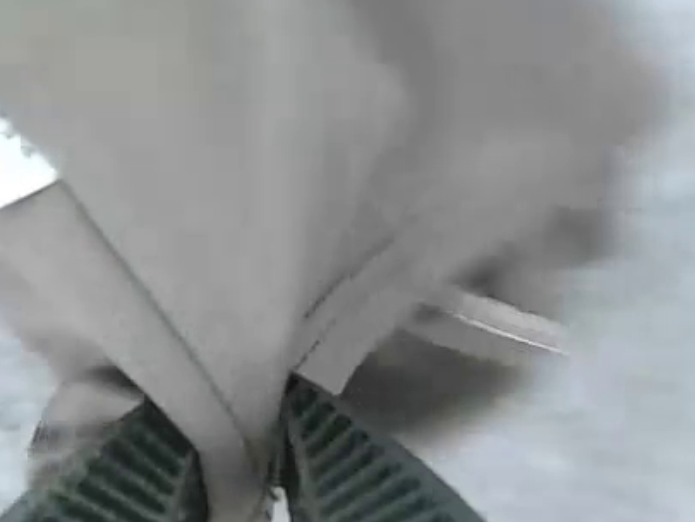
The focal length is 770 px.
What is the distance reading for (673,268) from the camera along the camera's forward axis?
8.49 inches

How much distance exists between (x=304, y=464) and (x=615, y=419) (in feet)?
0.512

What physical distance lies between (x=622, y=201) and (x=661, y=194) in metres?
0.012

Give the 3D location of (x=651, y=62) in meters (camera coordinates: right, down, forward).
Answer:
(0.071, -0.046, 0.185)

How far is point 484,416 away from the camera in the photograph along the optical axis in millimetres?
224

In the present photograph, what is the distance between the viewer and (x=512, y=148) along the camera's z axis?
185 mm

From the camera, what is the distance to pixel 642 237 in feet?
0.690

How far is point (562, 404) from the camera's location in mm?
233

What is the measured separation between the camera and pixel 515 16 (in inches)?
6.87

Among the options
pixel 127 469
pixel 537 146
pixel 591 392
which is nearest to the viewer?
pixel 127 469

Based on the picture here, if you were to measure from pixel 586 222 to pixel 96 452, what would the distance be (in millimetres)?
140

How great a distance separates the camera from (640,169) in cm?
19.8

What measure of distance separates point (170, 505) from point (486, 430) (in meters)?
0.147

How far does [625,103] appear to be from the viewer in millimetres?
186

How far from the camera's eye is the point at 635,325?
0.223m

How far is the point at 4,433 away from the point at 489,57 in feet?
0.551

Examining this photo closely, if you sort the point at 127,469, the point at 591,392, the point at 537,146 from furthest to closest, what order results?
the point at 591,392
the point at 537,146
the point at 127,469

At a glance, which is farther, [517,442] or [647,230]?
[517,442]

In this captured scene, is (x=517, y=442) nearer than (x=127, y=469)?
No

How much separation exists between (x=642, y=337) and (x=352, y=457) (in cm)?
14.3

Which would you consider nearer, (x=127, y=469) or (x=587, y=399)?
(x=127, y=469)

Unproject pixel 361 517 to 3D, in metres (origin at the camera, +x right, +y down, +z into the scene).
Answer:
(0.002, 0.032, 0.097)

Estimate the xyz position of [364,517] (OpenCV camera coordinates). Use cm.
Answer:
(0.2, 3.2, 9.7)
